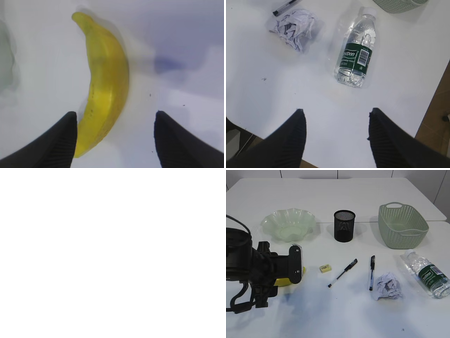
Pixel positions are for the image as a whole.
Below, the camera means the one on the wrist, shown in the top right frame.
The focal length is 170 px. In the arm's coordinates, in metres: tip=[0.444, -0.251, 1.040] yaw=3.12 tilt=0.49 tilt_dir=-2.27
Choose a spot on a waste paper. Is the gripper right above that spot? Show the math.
Waste paper: pixel (294, 24)
Spot straight below the gripper: (296, 83)
Error right in the picture ≈ -0.005 m
Error up in the picture ≈ 0.113 m
Picture right, in the arm's axes = (cos(yaw), sin(yaw)) = (cos(3.12), sin(3.12)) = (-1.000, 0.022)
Picture up, in the arm's axes = (-sin(yaw), cos(yaw)) = (-0.022, -1.000)
Move = error right × picture right + error up × picture up = -0.005 × (-1.000, 0.022) + 0.113 × (-0.022, -1.000) = (0.003, -0.113) m
Goal = tip + move = (0.444, -0.251) + (0.003, -0.113) = (0.447, -0.364) m
Length of the move = √(0.003² + (-0.113)²) = 0.113 m
Lined up (within 0.02 m)? 0.113 ≥ 0.02, so no
